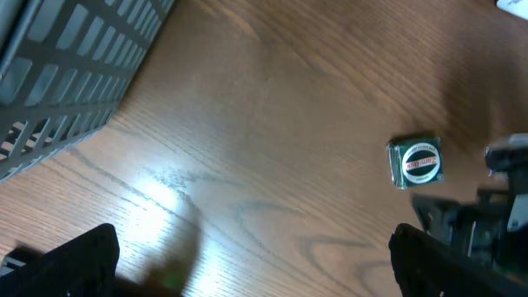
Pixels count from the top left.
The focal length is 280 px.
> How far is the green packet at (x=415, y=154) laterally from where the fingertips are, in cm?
22.1 centimetres to the right
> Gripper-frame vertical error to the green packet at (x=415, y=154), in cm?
11.0 centimetres down
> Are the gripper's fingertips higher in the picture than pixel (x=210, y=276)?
yes
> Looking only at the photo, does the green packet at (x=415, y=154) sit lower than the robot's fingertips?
no
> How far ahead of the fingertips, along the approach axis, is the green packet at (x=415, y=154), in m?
0.263 metres
